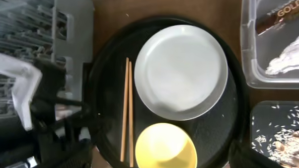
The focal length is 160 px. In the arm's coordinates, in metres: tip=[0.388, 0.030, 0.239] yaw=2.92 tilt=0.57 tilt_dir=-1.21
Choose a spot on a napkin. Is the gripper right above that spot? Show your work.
Napkin: pixel (297, 48)
Spot straight below the gripper: (200, 111)
Gap right in the picture ≈ 0.145 m
Gap up in the picture ≈ 0.102 m
Picture right, in the arm's axes = (cos(yaw), sin(yaw)) = (cos(2.92), sin(2.92)) = (-0.976, 0.220)
Picture up, in the arm's axes = (-sin(yaw), cos(yaw)) = (-0.220, -0.976)
Move = gap right · picture right + gap up · picture up = 0.145 · (-0.976, 0.220) + 0.102 · (-0.220, -0.976) = (-0.164, -0.068) m
Target = tip + move = (0.388, 0.030) + (-0.164, -0.068) = (0.224, -0.038) m
Distance to move = √((-0.164)² + (-0.068)²) = 0.178 m
Lined up (within 0.02 m)? 0.178 ≥ 0.02, so no
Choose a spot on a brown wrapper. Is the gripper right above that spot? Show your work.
Brown wrapper: pixel (282, 15)
Spot straight below the gripper: (200, 111)
Gap right in the picture ≈ 0.126 m
Gap up in the picture ≈ 0.152 m
Picture right, in the arm's axes = (cos(yaw), sin(yaw)) = (cos(2.92), sin(2.92)) = (-0.976, 0.220)
Picture up, in the arm's axes = (-sin(yaw), cos(yaw)) = (-0.220, -0.976)
Move = gap right · picture right + gap up · picture up = 0.126 · (-0.976, 0.220) + 0.152 · (-0.220, -0.976) = (-0.156, -0.121) m
Target = tip + move = (0.388, 0.030) + (-0.156, -0.121) = (0.232, -0.091) m
Distance to move = √((-0.156)² + (-0.121)²) = 0.197 m
Lined up (within 0.02 m)? 0.197 ≥ 0.02, so no
